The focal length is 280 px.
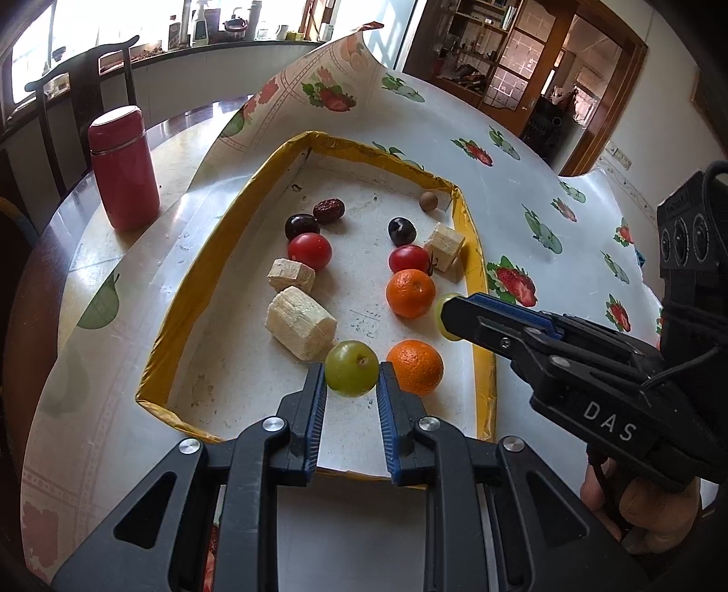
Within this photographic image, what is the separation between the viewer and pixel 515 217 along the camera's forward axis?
0.34 metres

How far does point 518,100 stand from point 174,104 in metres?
2.46

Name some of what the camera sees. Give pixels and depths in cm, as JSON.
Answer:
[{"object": "largest pale cut chunk", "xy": [301, 324], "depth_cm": 15.2}, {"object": "round green grape-like fruit", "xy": [351, 375], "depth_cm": 10.6}]

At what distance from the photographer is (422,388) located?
155 mm

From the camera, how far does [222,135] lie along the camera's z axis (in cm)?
26.0

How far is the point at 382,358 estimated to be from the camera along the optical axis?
18.5cm

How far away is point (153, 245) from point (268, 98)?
24.4 cm

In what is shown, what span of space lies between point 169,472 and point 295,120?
39.1cm

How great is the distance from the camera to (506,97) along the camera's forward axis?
1634mm

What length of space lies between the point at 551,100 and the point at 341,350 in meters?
4.28

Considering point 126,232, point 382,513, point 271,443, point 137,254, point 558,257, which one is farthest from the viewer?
point 558,257

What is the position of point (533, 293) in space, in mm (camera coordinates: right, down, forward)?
(211, -6, 274)

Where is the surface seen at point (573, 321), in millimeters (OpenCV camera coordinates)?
(129, 13, 123)

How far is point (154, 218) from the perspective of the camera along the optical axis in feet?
0.84

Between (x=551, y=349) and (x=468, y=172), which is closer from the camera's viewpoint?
(x=551, y=349)

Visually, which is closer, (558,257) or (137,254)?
(137,254)

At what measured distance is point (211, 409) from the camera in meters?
0.14

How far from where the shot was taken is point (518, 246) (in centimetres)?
31.9
